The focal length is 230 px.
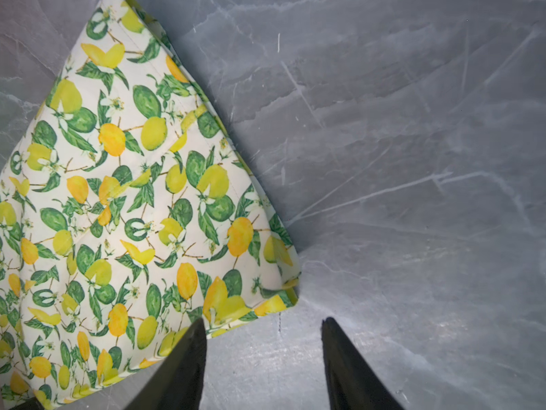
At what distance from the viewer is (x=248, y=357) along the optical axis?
17.0cm

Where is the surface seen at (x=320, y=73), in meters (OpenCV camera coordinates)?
(0.030, -0.079, 0.146)

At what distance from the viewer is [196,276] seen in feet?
0.524

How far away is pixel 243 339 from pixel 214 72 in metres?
0.186

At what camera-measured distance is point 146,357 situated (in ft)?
0.559

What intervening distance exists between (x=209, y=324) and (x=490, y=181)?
177 millimetres

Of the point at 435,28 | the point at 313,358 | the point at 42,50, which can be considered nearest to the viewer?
the point at 435,28

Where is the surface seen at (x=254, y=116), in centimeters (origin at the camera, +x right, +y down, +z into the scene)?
(-1.4, -5.9, 16.0)

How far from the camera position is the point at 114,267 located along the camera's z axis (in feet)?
0.614

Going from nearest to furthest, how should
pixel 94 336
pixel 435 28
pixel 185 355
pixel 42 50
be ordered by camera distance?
pixel 185 355 → pixel 435 28 → pixel 94 336 → pixel 42 50

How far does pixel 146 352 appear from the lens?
0.171 meters

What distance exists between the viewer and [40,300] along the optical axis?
0.215 metres

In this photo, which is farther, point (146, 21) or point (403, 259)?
point (146, 21)

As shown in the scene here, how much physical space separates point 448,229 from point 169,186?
0.586 feet

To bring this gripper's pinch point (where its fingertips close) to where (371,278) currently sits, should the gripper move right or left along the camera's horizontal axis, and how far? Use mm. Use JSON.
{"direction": "right", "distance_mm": 65}

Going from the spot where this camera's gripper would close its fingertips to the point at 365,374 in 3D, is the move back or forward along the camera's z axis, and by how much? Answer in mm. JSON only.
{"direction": "back", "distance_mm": 29}

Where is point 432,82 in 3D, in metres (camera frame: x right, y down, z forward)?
(0.088, -0.064, 0.129)

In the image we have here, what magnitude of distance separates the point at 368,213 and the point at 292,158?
2.25 inches

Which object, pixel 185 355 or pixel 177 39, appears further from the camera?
pixel 177 39

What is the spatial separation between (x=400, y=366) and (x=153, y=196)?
195 millimetres

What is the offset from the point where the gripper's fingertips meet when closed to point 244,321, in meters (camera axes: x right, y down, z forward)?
(-0.012, 0.017, 0.044)

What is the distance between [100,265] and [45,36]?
0.230 metres

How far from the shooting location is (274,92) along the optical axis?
6.11 inches

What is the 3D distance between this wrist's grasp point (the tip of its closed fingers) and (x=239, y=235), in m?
0.062

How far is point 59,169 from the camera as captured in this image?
0.603ft

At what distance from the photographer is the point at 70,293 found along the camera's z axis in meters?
0.202

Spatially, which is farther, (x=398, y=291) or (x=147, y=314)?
(x=147, y=314)
